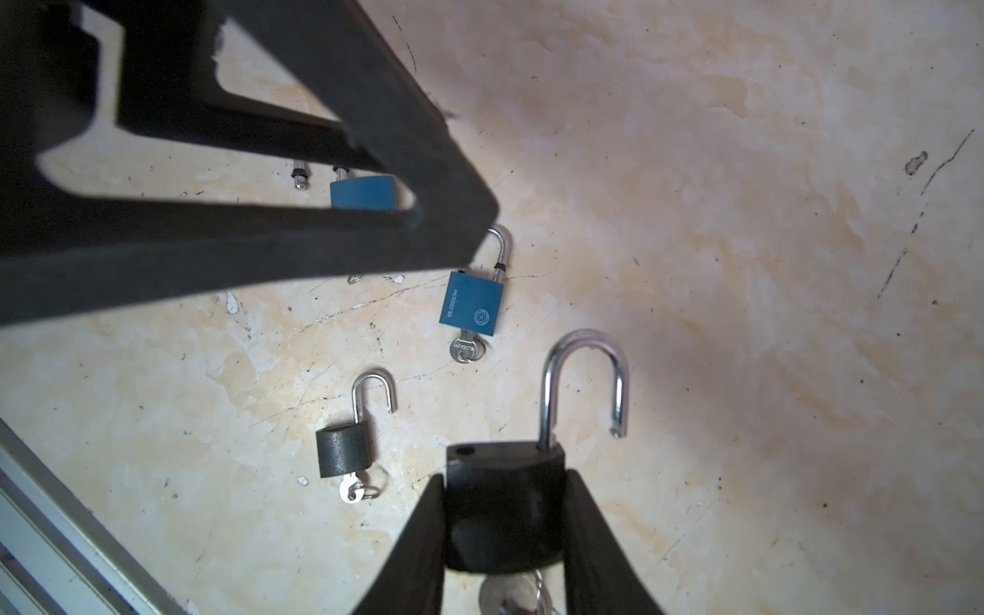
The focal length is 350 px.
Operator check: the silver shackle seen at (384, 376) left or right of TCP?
Left.
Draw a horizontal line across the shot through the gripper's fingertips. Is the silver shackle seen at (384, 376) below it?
No.
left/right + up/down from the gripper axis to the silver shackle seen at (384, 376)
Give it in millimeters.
75 mm to the left, 61 mm down.
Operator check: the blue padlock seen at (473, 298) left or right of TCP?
Left.
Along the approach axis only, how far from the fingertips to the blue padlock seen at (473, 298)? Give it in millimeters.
About 144 mm.
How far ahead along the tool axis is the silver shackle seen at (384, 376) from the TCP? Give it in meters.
About 0.126 m.
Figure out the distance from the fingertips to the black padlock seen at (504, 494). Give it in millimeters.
About 14 mm.
